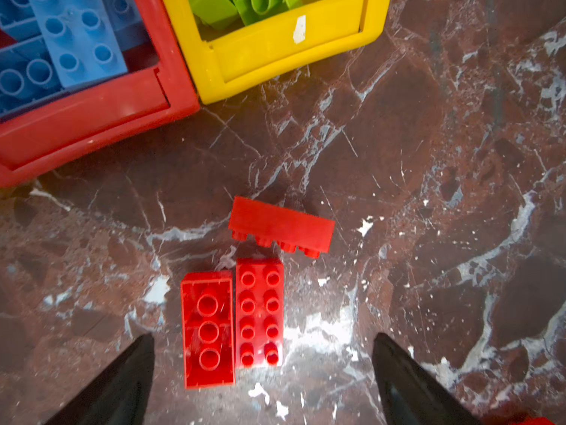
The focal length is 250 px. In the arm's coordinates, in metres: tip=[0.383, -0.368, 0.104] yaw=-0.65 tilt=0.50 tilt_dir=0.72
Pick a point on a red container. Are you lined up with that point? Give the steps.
Red container: pixel (8, 152)
Going straight down, the gripper lands at: (251, 289)
Error right in the image ≈ -0.125 m
Error up in the image ≈ 0.076 m
Image right, in the arm's axes = (cos(yaw), sin(yaw)) = (cos(-0.65), sin(-0.65)) = (0.796, -0.605)
Image up, in the arm's axes = (-sin(yaw), cos(yaw)) = (0.605, 0.796)
Move = error right · image right + error up · image up = -0.125 · (0.796, -0.605) + 0.076 · (0.605, 0.796) = (-0.054, 0.136) m
Target = tip + move = (0.383, -0.368) + (-0.054, 0.136) = (0.329, -0.232) m
Length of the move = √((-0.054)² + 0.136²) = 0.146 m
Lined up (within 0.02 m)? 0.146 ≥ 0.02, so no
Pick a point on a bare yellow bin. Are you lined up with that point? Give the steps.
Bare yellow bin: pixel (232, 58)
Going straight down, the gripper lands at: (251, 289)
Error right in the image ≈ -0.012 m
Error up in the image ≈ 0.124 m
Image right, in the arm's axes = (cos(yaw), sin(yaw)) = (cos(-0.65), sin(-0.65)) = (0.796, -0.605)
Image up, in the arm's axes = (-sin(yaw), cos(yaw)) = (0.605, 0.796)
Move = error right · image right + error up · image up = -0.012 · (0.796, -0.605) + 0.124 · (0.605, 0.796) = (0.065, 0.106) m
Target = tip + move = (0.383, -0.368) + (0.065, 0.106) = (0.448, -0.262) m
Length of the move = √(0.065² + 0.106²) = 0.124 m
Lined up (within 0.02 m)? 0.124 ≥ 0.02, so no
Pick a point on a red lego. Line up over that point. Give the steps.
Red lego: pixel (295, 228)
Going straight down, the gripper lands at: (251, 289)
Error right in the image ≈ 0.027 m
Error up in the image ≈ 0.038 m
Image right, in the arm's axes = (cos(yaw), sin(yaw)) = (cos(-0.65), sin(-0.65)) = (0.796, -0.605)
Image up, in the arm's axes = (-sin(yaw), cos(yaw)) = (0.605, 0.796)
Move = error right · image right + error up · image up = 0.027 · (0.796, -0.605) + 0.038 · (0.605, 0.796) = (0.044, 0.014) m
Target = tip + move = (0.383, -0.368) + (0.044, 0.014) = (0.427, -0.354) m
Length of the move = √(0.044² + 0.014²) = 0.046 m
Already lined up (within 0.02 m)? 0.046 ≥ 0.02, so no
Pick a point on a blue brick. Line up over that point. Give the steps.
Blue brick: pixel (15, 78)
Going straight down, the gripper lands at: (251, 289)
Error right in the image ≈ -0.133 m
Error up in the image ≈ 0.117 m
Image right, in the arm's axes = (cos(yaw), sin(yaw)) = (cos(-0.65), sin(-0.65)) = (0.796, -0.605)
Image up, in the arm's axes = (-sin(yaw), cos(yaw)) = (0.605, 0.796)
Move = error right · image right + error up · image up = -0.133 · (0.796, -0.605) + 0.117 · (0.605, 0.796) = (-0.035, 0.174) m
Target = tip + move = (0.383, -0.368) + (-0.035, 0.174) = (0.348, -0.194) m
Length of the move = √((-0.035)² + 0.174²) = 0.177 m
Already lined up (within 0.02 m)? 0.177 ≥ 0.02, so no
